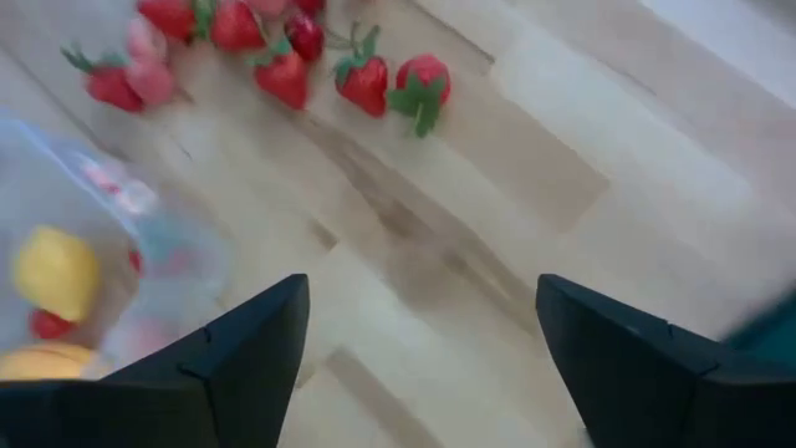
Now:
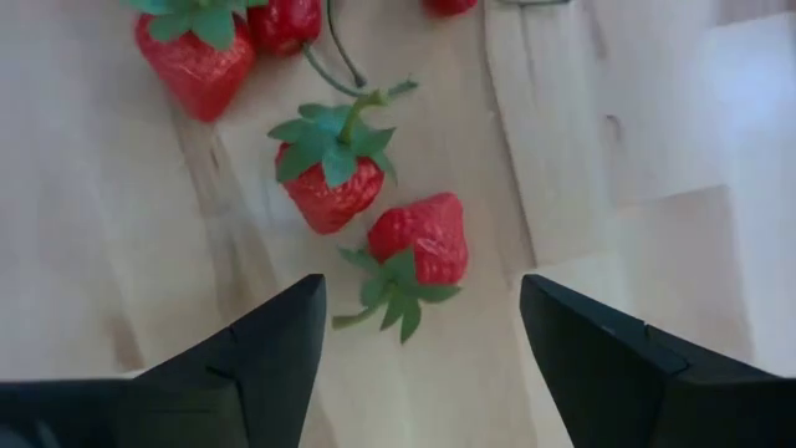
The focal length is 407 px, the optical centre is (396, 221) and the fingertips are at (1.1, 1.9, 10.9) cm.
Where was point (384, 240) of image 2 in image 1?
[401, 81]
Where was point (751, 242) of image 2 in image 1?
out of view
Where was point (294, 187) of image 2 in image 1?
[347, 88]
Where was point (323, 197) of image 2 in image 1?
[362, 83]
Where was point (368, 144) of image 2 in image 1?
[367, 49]
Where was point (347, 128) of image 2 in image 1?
[355, 50]
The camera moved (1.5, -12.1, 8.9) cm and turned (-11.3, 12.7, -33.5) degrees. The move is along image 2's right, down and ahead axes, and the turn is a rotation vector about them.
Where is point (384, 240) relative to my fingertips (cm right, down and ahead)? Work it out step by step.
In image 1: (401, 81)
Lens distortion: small
With the camera's turn undone = (401, 81) rotated by (11.3, -12.7, 33.5) degrees = (420, -9)
Disparity in y = -9 − 240 = -249 px
Pixels from centre = -9 − 221 = -230 px
Depth = (focal length × move down − pixels from centre × move ahead) / disparity = (407 × (-12.1) − (-230) × 8.9) / (-249) = (-4924.7 − (-2047)) / (-249) = -2877.7 / (-249) = 11.6 cm
Right of the camera = (x − centre x) × depth / focal length = (384 − 396) × 11.6 / 407 = -0.3 cm
Down from the camera = (y − centre y) × depth / focal length = (240 − 221) × 11.6 / 407 = 0.5 cm
Offset = (right, down, depth) − fingertips = (-0.3, 0.5, 11.6) − (1.1, 1.9, 10.9) = (-1.4, -1.4, 0.7) cm
Between the fingers? maybe
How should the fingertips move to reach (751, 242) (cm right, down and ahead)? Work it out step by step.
In image 1: out of view, so can't triangulate
Estimated depth ≈ 14.7 cm
Right of the camera ≈ 13.1 cm
Down from the camera ≈ 0.7 cm
Offset = (right, down, depth) − fingertips = (13.1, 0.7, 14.7) − (1.1, 1.9, 10.9) = (12.0, -1.2, 3.8) cm
Between the fingers? no
